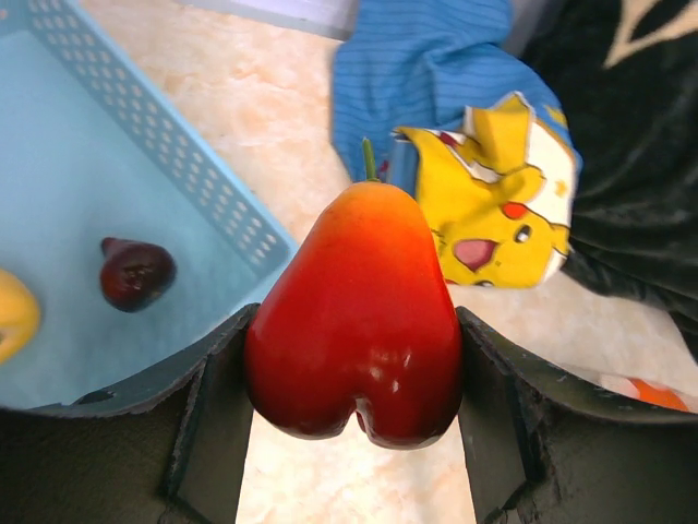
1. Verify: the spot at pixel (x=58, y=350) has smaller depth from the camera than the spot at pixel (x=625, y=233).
Yes.
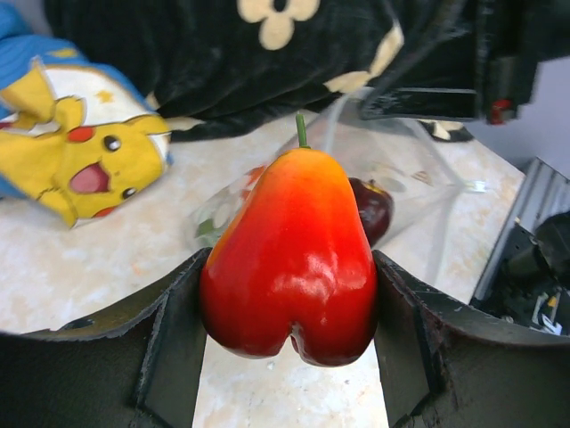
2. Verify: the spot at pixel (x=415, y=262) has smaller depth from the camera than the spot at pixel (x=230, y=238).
No.
